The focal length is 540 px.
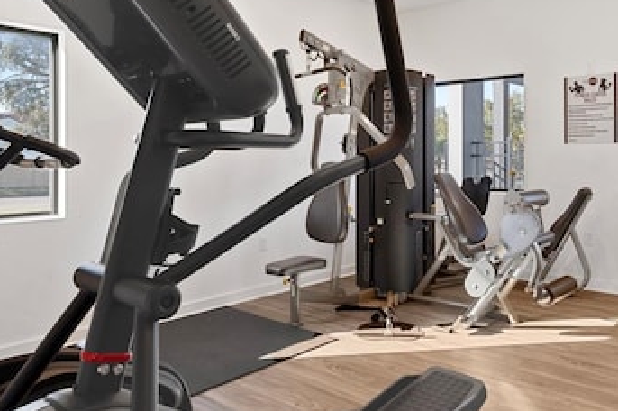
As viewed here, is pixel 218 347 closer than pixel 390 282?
Yes

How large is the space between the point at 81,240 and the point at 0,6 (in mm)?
1523

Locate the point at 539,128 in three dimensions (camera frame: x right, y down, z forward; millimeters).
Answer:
(2204, -729, 4881)

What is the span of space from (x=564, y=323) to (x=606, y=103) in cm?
200

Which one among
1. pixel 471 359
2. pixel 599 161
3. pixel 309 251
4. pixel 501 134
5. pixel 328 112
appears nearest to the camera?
pixel 471 359

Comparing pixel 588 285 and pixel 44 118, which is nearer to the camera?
pixel 44 118

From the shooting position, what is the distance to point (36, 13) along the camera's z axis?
3.52 meters

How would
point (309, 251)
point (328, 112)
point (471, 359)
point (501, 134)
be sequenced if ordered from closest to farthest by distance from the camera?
point (471, 359), point (328, 112), point (309, 251), point (501, 134)

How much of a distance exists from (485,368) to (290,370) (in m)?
1.08

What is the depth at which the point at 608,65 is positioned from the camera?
438cm

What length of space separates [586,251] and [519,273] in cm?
108

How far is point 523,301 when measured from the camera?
14.4 feet

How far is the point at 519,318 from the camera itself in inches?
155

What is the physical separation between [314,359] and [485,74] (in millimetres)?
3478

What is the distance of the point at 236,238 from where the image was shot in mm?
839

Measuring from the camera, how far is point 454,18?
545 centimetres

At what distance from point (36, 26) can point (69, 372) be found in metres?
2.55

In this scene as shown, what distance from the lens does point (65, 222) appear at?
370cm

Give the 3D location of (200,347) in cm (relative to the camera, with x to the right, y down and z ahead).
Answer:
(-65, 87, 356)

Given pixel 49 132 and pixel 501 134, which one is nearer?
pixel 49 132

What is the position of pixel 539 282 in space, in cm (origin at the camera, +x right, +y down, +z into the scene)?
(185, 61, 420)

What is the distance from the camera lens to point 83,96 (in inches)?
148

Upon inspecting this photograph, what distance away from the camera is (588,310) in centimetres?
404
